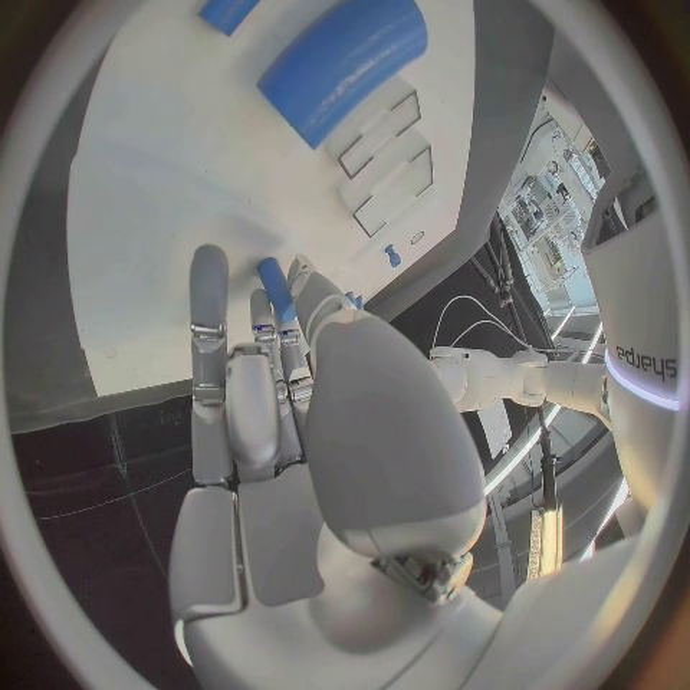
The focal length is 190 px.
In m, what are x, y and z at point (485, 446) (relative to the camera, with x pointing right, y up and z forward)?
(0.930, -0.513, 0.957)

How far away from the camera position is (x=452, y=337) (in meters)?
0.699

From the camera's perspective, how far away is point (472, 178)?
0.175 metres

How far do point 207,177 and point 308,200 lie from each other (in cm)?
6.7

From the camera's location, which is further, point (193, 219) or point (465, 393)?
point (465, 393)

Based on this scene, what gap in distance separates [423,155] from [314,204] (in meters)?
0.082

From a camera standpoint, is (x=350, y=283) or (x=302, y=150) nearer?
(x=302, y=150)

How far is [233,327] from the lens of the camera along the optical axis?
194 mm

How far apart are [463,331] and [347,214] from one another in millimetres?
728

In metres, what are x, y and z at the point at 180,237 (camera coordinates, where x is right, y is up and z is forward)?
(-0.092, 0.050, 0.085)

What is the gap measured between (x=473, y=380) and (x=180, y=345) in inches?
18.02

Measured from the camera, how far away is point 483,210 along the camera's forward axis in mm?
284

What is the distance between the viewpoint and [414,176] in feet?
0.378

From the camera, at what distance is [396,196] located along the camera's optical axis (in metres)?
0.127

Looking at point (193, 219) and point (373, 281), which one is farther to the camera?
point (373, 281)

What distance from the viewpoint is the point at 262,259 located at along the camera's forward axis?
5.59 inches

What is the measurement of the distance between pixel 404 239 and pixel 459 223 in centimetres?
15.3

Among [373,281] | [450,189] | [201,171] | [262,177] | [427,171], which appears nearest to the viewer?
[201,171]

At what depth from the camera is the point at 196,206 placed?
7.8 cm

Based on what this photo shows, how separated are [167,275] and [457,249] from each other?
0.548 metres

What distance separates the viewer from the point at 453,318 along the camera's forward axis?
693 millimetres

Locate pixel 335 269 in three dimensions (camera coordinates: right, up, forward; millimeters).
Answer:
(-3, 68, 212)

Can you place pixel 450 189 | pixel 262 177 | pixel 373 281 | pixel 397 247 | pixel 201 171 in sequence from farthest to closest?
pixel 373 281
pixel 397 247
pixel 450 189
pixel 262 177
pixel 201 171
